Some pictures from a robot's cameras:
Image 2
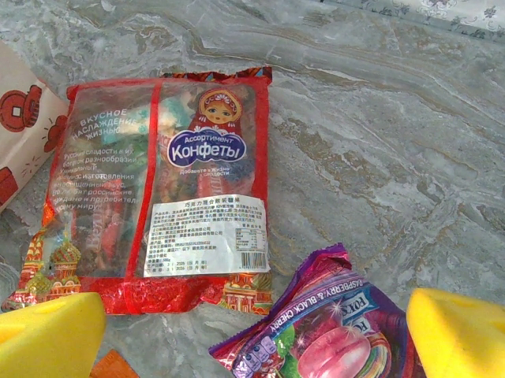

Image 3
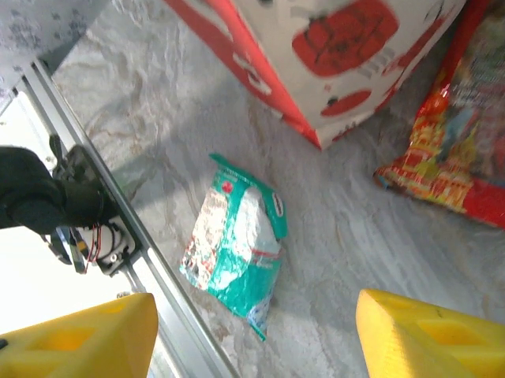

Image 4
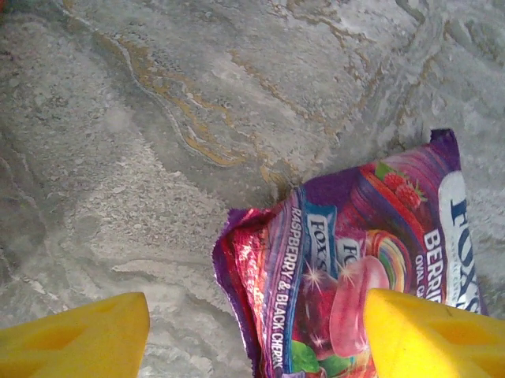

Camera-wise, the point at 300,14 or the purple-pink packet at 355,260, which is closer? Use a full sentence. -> Looking at the point at 300,14 and the purple-pink packet at 355,260, the camera sits closer to the purple-pink packet at 355,260.
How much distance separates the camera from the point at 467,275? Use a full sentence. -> The image puts the point at 467,275 at a depth of 16.3 cm.
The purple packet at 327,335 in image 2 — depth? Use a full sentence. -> The camera is separated from the purple packet at 327,335 in image 2 by 20.7 cm.
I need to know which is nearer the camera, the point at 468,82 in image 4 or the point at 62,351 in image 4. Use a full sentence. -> Comparing how far the point at 468,82 in image 4 and the point at 62,351 in image 4 are from the camera, the nearer is the point at 62,351 in image 4.
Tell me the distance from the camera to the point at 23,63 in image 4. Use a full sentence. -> Looking through the camera, the point at 23,63 in image 4 is about 14.3 cm away.
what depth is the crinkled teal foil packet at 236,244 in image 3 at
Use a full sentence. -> The z-distance from the camera to the crinkled teal foil packet at 236,244 in image 3 is 30.1 cm.
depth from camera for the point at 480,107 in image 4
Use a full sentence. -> From the lens, the point at 480,107 in image 4 is about 20.7 cm away.
